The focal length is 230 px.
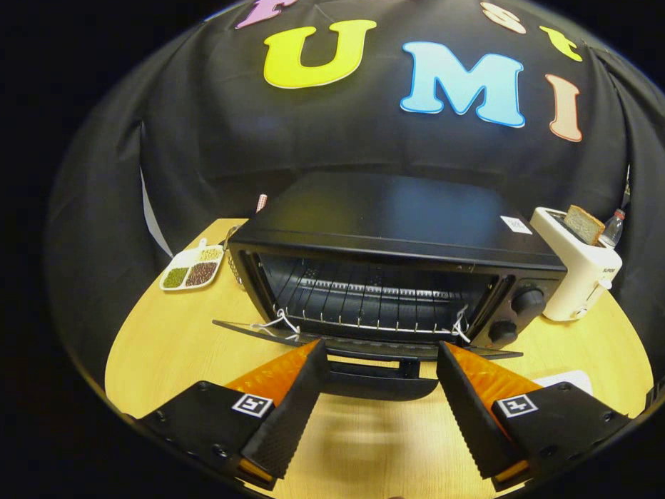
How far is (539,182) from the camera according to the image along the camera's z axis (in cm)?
46.6

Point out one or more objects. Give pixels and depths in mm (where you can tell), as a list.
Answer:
- white pop-up toaster [578,273]: 193 mm
- plastic bottle [612,229]
- toaster oven [396,266]: 163 mm
- wooden table [160,348]
- wire rack [367,309]
- door handle [371,377]

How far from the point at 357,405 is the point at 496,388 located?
19.9 cm

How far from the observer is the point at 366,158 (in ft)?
1.827

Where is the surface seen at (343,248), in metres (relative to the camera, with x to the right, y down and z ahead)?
(0.008, -0.001, 0.175)

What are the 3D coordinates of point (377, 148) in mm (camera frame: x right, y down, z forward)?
(101, -302, 535)

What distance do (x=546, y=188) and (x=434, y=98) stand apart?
1.613 ft

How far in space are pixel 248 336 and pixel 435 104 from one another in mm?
700

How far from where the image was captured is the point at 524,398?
0.044 metres

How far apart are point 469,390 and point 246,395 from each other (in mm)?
98

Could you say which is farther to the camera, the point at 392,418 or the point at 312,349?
the point at 392,418

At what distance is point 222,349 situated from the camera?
286mm

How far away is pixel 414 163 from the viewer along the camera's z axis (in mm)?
539

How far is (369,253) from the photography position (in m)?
0.168

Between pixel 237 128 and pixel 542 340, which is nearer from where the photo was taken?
pixel 542 340

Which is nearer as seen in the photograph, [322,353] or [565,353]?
[322,353]

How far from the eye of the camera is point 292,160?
1.934 feet

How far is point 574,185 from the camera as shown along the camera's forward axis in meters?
0.418
